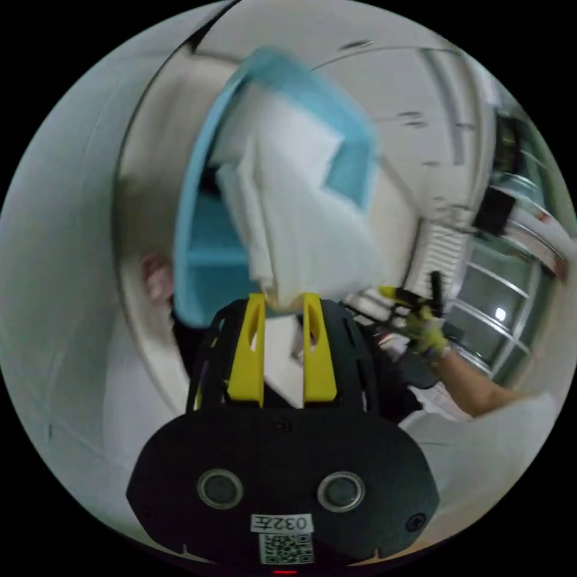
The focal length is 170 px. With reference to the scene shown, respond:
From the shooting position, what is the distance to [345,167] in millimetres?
329

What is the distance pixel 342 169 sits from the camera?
0.334 metres
